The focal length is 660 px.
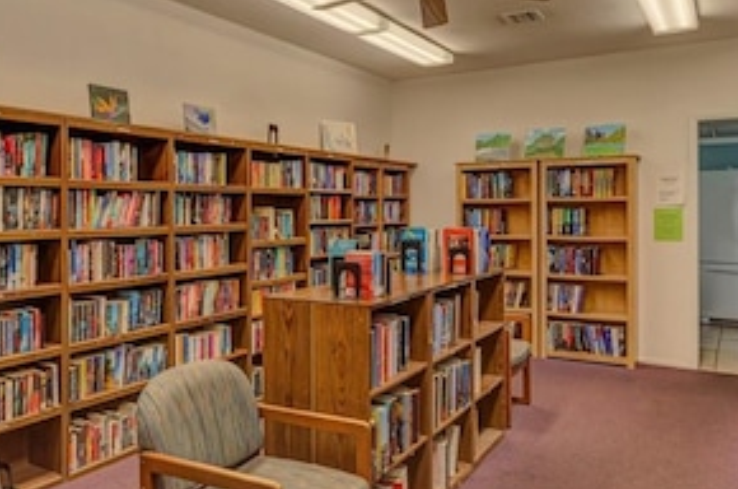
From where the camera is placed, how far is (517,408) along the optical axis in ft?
15.4

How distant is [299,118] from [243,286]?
1.85 m

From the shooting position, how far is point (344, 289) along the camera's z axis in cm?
275

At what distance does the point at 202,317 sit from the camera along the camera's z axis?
434 centimetres

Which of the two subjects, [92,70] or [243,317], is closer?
[92,70]

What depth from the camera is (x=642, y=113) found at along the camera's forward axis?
5.97 metres

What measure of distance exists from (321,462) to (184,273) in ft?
6.50

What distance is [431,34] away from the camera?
5.28 meters

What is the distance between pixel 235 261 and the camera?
4665 millimetres

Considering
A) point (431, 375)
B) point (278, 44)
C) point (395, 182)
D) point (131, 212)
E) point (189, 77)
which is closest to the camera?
point (431, 375)

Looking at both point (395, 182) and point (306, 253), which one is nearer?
point (306, 253)

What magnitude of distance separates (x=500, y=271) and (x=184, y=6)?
2.80 metres

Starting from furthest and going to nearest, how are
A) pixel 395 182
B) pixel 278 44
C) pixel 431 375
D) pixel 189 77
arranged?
pixel 395 182 > pixel 278 44 > pixel 189 77 > pixel 431 375

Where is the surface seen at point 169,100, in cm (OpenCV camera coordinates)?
(-140, -101, 443)

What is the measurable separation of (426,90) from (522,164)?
4.94 ft

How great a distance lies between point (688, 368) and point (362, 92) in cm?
393

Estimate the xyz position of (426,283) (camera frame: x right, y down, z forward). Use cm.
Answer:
(25, 17, 311)

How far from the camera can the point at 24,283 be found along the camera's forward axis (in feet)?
10.7

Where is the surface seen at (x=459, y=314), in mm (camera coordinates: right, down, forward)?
(453, 352, 3481)

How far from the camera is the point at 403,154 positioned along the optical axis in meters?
7.22

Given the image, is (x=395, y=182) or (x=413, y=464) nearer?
(x=413, y=464)

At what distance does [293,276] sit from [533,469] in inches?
91.9

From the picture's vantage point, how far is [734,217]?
26.6 ft
